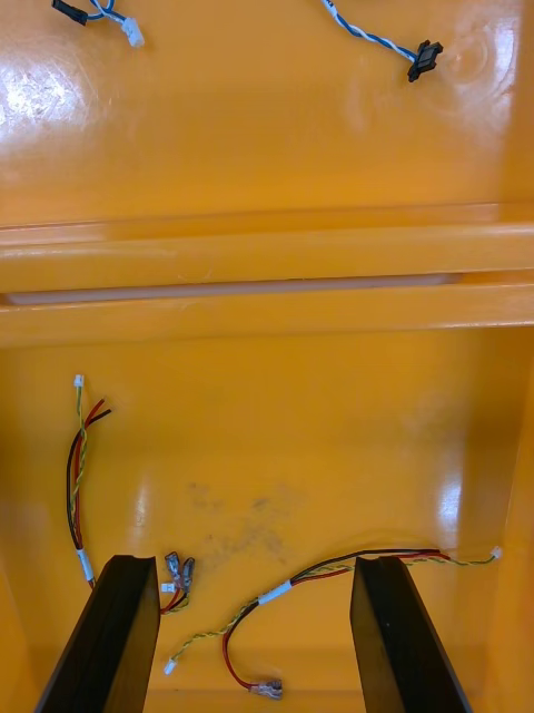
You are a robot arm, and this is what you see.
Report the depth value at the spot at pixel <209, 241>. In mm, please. I'd estimate 135mm.
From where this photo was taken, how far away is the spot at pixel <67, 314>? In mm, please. Around 144mm.
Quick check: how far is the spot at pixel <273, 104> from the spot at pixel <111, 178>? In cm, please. Roughly 7.5cm.
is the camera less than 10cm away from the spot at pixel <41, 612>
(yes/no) No
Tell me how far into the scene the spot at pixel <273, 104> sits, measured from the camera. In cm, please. About 17.8cm.
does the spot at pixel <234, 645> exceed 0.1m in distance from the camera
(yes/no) Yes
